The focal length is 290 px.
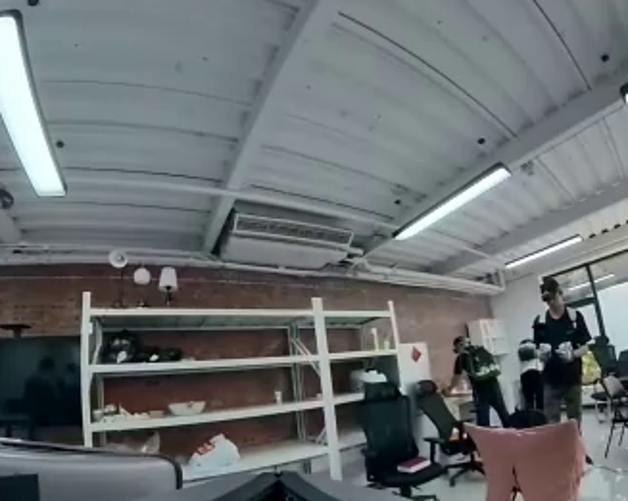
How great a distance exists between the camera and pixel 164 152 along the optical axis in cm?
198.0

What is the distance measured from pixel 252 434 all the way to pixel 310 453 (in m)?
0.67

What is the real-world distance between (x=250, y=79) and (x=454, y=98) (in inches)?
51.61

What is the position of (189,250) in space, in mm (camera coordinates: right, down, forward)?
(-1377, -45, 3103)

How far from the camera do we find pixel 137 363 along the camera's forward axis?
1.71 metres

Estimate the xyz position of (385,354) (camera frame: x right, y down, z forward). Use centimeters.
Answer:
(74.9, 102.8, 281.0)

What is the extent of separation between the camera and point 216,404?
232.9 centimetres

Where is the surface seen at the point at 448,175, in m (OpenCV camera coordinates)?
(1.236, -0.731, 2.697)

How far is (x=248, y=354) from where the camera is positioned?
274.5cm

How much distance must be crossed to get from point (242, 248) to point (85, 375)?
1788 mm

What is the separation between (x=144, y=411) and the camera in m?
2.00

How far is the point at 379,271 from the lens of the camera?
368.5 centimetres

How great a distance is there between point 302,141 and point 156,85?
103.6cm

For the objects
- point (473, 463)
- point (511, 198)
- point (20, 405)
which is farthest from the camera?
point (511, 198)

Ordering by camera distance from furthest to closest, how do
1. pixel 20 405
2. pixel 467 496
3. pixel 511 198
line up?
pixel 511 198 → pixel 467 496 → pixel 20 405

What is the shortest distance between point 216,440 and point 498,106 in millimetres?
3248

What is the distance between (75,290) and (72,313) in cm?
23.1

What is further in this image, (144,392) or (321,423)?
(321,423)

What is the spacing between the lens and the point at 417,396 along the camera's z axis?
280.7cm

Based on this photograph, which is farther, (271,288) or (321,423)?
(271,288)

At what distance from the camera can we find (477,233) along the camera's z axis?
3.87m

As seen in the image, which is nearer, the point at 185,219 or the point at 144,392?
the point at 144,392

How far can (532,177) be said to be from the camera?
107.13 inches
